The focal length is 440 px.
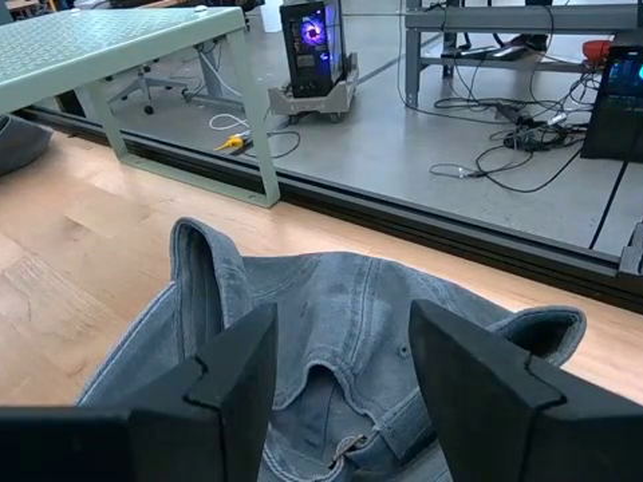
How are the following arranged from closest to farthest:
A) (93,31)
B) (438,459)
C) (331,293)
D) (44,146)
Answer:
(438,459)
(331,293)
(93,31)
(44,146)

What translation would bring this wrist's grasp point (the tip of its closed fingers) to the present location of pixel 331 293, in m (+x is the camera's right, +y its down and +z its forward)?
(0.000, 0.010, 0.128)

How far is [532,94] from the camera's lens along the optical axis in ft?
8.96

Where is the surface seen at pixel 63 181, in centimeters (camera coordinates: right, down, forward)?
(-28.1, -6.5, 45.5)

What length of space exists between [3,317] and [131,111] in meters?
3.55

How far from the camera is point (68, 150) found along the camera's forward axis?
20.86 inches

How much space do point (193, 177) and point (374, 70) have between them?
3.49 meters

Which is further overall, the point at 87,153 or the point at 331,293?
the point at 87,153

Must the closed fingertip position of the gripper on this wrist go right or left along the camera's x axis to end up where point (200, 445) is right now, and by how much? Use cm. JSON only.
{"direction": "left", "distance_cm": 1.9}

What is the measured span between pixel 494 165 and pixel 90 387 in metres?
2.22

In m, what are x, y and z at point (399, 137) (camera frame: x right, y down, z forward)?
(0.446, -0.595, 2.509)

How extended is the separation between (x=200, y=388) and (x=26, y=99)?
0.650 ft

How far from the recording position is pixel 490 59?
256.7 centimetres

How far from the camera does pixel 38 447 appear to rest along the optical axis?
34mm

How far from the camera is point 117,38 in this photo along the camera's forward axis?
24.0 centimetres

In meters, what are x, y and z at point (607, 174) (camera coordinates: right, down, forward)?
(1.268, -0.294, 1.971)

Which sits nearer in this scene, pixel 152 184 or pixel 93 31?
pixel 93 31

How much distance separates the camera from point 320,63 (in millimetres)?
2630

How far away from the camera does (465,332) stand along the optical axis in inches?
3.34

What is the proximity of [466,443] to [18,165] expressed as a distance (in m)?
0.58

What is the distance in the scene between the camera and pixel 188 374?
0.07 meters

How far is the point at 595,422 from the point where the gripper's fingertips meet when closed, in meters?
0.07

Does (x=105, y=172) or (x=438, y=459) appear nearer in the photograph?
(x=438, y=459)

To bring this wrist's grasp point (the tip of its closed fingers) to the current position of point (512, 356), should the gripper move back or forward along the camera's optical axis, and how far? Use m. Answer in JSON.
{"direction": "back", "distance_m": 0.035}

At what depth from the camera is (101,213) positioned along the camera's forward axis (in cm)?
39.1

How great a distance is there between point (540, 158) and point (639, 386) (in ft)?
7.17

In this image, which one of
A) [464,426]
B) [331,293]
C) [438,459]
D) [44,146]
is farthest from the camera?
[44,146]
